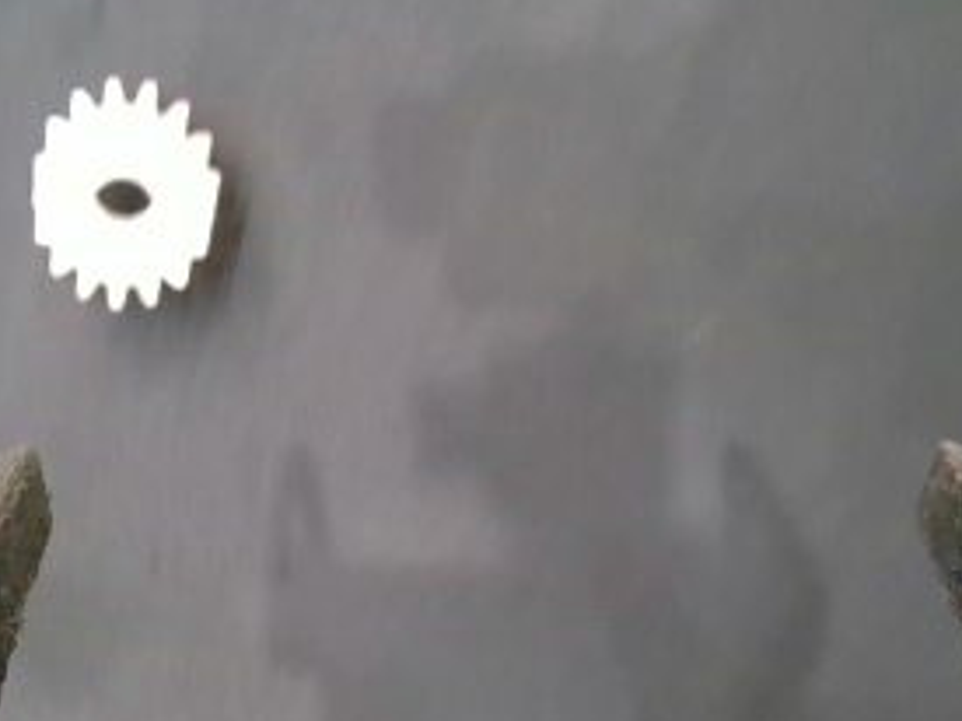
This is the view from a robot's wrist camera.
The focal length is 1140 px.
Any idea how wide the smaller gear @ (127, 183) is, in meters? 0.043 meters
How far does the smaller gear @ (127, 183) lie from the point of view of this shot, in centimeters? 25.7 centimeters
